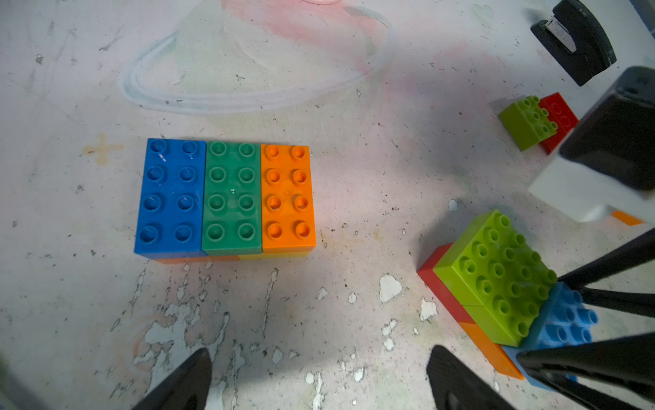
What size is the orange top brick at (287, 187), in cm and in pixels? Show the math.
True size ≈ 6.4 cm
Opposite edges: (287, 145), (289, 251)
Apparent size = sqrt((289 - 287)^2 + (251 - 145)^2) = 106 px
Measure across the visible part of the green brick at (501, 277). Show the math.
True size ≈ 6.3 cm
Opposite edges: (465, 309), (533, 251)
Apparent size = sqrt((533 - 465)^2 + (309 - 251)^2) = 89 px
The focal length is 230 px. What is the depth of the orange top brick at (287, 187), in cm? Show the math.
Depth = focal length * true size / apparent size = 230 * 6.4 / 106 = 13.9 cm
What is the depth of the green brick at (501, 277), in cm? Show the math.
Depth = focal length * true size / apparent size = 230 * 6.3 / 89 = 16.3 cm
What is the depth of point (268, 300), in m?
0.16
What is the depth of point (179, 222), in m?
0.12
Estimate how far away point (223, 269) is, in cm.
15.9
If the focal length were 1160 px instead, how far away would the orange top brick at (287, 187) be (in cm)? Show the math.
Depth = focal length * true size / apparent size = 1160 * 6.4 / 106 = 70.0 cm
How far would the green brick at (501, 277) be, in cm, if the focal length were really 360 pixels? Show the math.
Depth = focal length * true size / apparent size = 360 * 6.3 / 89 = 25.5 cm
